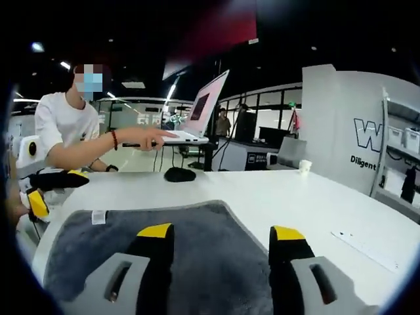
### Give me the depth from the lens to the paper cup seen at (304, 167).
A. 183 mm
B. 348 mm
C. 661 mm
C. 661 mm

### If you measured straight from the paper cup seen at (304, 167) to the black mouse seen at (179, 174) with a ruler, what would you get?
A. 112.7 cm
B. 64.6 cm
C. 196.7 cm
B. 64.6 cm

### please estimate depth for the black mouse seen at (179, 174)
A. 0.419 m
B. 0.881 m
A. 0.419 m

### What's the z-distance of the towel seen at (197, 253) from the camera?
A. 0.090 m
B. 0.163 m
B. 0.163 m

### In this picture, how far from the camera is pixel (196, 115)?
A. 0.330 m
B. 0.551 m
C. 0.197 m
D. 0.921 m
B. 0.551 m

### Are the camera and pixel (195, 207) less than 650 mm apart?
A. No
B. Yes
B. Yes

